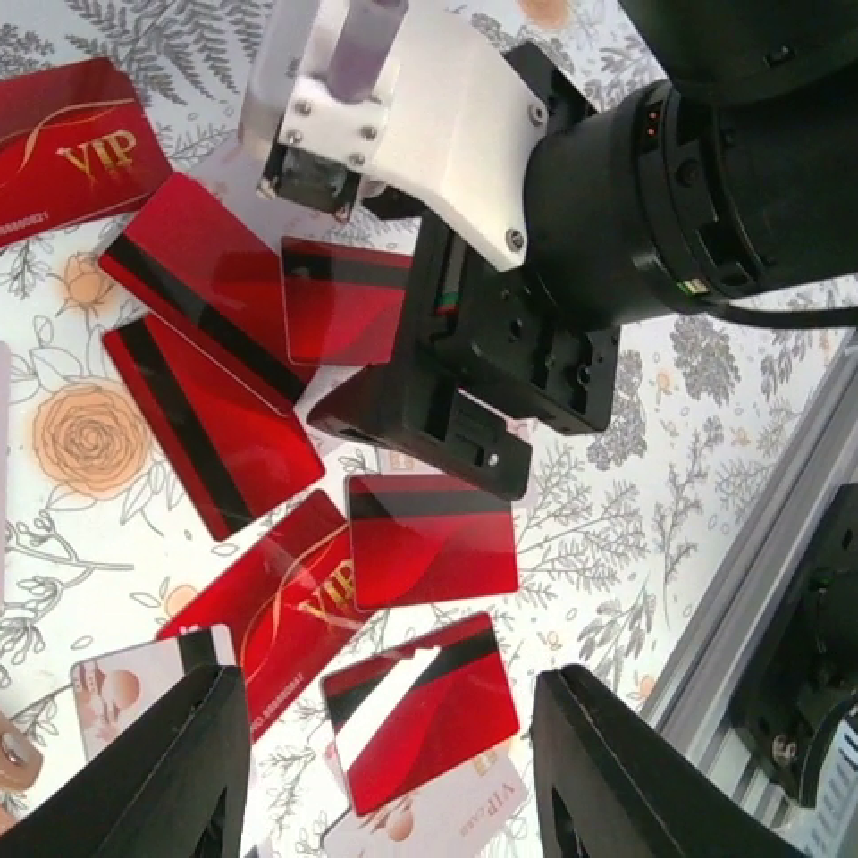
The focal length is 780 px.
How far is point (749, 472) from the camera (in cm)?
46.0
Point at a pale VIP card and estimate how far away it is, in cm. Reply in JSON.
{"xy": [122, 680], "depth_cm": 25.5}
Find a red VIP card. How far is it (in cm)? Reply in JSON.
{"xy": [27, 151], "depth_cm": 26.9}
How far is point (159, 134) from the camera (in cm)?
29.9
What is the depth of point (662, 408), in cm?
42.6
